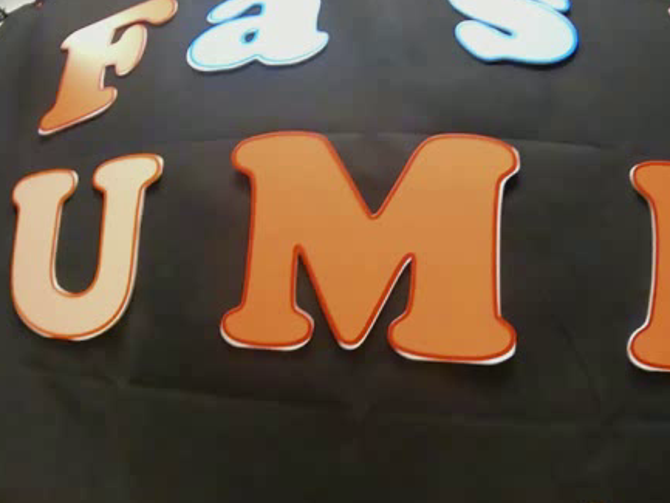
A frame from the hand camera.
A straight line from the surface at (82, 373) to the surface at (423, 246) would be 50.3 cm long.
The straight-line distance between the surface at (517, 136) and the surface at (429, 441) is 43.9 cm.
Seen from the camera, the surface at (486, 304) lies at a depth of 54.2 cm.
The estimated depth of the surface at (429, 441) from the camera is 52.3 cm.
In the real scene, the surface at (486, 304) and the surface at (525, 71) are separated by 38.1 cm, point to point.
Relative to the camera, the surface at (531, 99) sits at a depth of 61.0 cm.
The camera sees the surface at (525, 71) at a depth of 62.7 cm.
